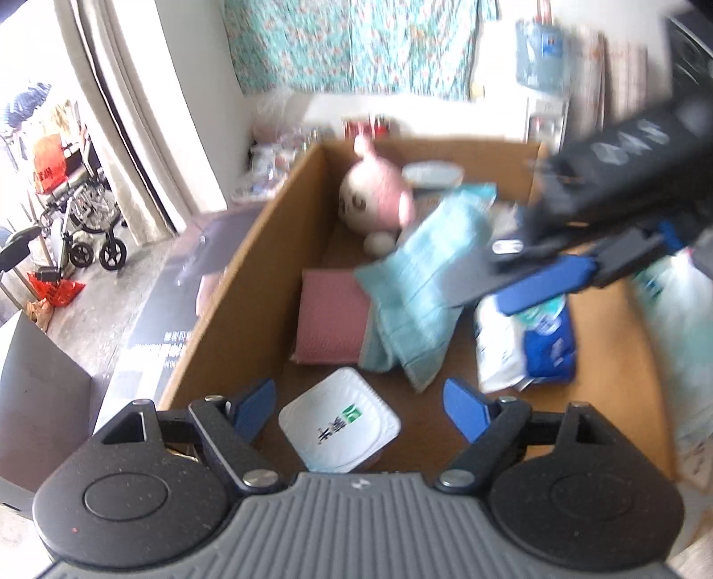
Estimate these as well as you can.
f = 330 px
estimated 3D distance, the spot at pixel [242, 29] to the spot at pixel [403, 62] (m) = 0.92
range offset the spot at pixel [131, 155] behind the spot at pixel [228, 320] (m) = 0.94
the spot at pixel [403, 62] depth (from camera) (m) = 1.43
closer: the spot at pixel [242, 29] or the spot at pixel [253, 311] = spot at pixel [253, 311]
